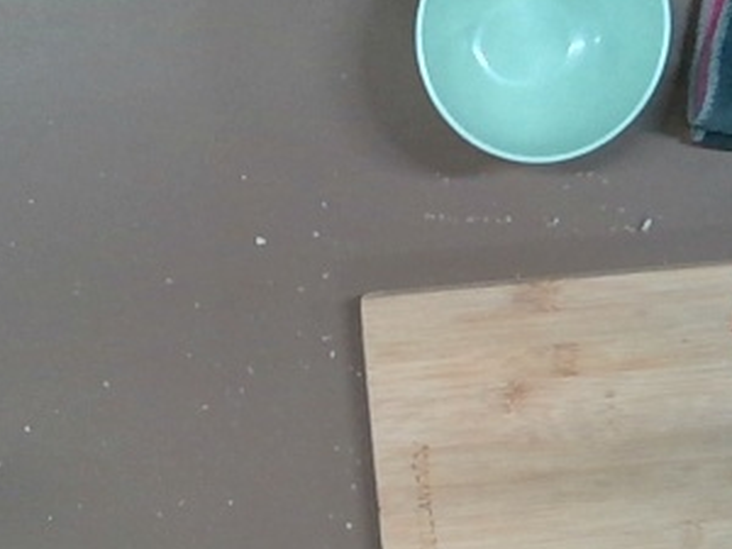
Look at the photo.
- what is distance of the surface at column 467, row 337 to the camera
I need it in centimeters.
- ~52.0 cm.
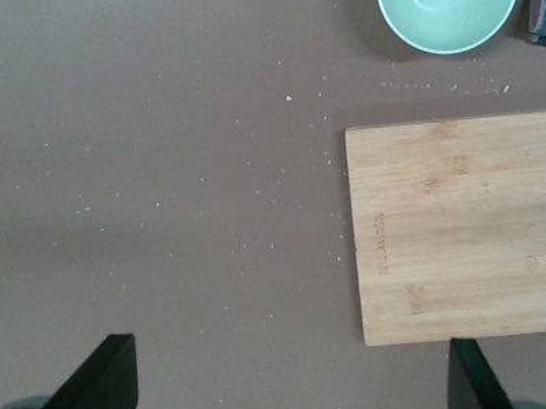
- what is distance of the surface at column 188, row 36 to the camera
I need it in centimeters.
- ~50.8 cm.
